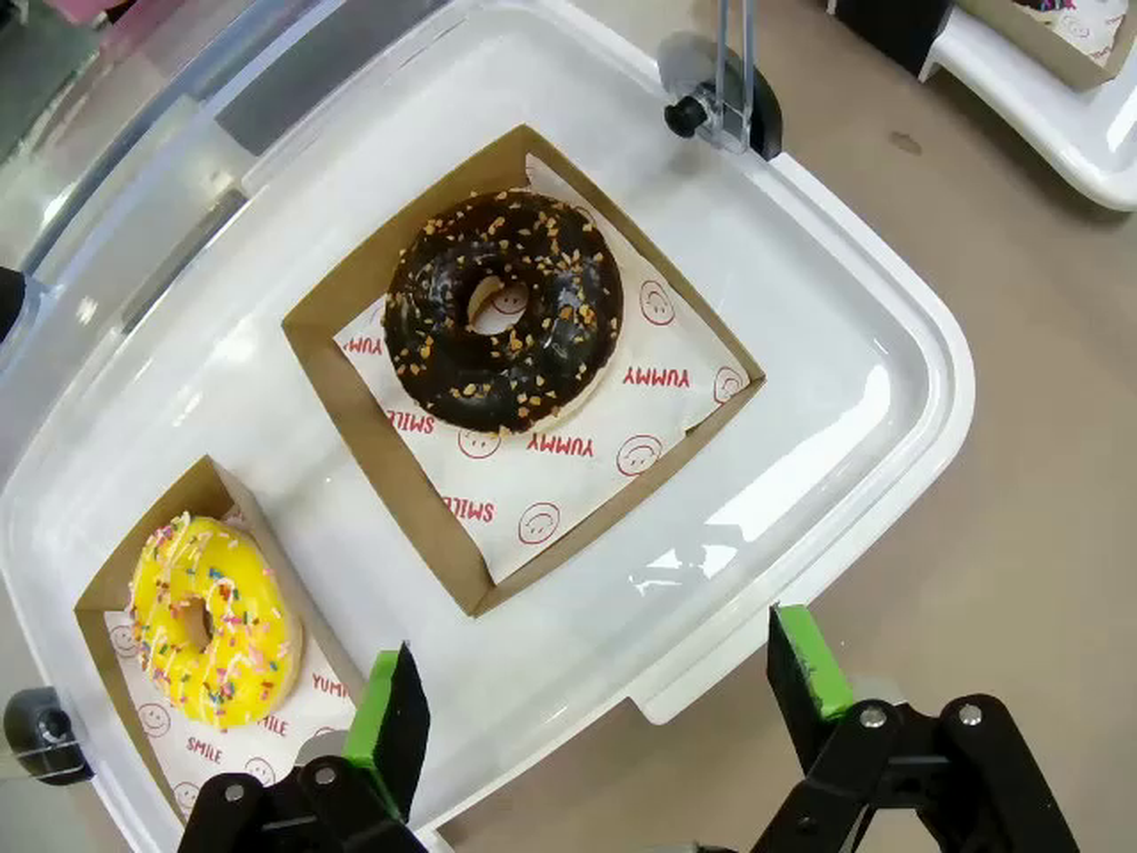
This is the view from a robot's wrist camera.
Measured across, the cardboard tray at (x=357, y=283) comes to 5.3 inches.
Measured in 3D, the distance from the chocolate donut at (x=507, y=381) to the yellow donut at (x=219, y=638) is 6.2 inches.
